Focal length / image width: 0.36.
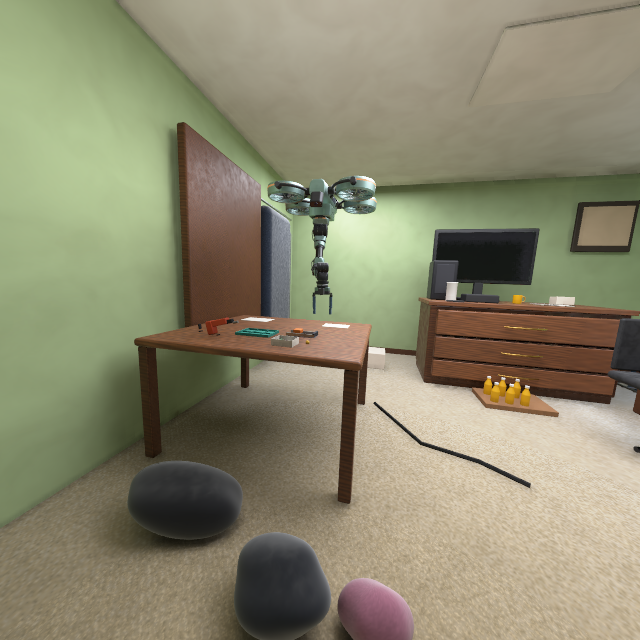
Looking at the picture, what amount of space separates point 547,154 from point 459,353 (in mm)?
2511

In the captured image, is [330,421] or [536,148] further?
[536,148]

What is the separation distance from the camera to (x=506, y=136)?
261.7 cm

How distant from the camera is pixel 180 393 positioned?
7.075ft

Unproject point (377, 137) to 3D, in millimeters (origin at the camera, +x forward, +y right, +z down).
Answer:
(2720, 613, -1945)

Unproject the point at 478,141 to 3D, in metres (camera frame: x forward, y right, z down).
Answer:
(2.724, 1.692, -1.906)

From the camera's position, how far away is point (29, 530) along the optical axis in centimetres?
114.3

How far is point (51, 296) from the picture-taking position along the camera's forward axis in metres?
1.268

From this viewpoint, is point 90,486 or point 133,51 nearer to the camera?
point 90,486

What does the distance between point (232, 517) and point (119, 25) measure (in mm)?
2739

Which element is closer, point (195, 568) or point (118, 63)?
point (195, 568)

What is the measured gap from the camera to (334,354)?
1.324m

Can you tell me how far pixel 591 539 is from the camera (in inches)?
47.16

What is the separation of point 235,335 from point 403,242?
333.2 cm

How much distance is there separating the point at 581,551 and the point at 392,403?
1455 mm

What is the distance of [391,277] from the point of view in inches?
165.04

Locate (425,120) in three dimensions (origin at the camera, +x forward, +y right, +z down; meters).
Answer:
(2.412, 0.998, -1.886)

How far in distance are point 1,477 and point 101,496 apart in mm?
405

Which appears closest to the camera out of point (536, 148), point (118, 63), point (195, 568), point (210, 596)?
point (210, 596)

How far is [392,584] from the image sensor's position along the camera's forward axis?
988mm

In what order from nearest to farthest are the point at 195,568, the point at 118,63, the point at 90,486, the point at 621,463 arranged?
1. the point at 195,568
2. the point at 90,486
3. the point at 118,63
4. the point at 621,463

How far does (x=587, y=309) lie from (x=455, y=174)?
229.3cm

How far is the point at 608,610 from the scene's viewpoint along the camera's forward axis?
36.69 inches
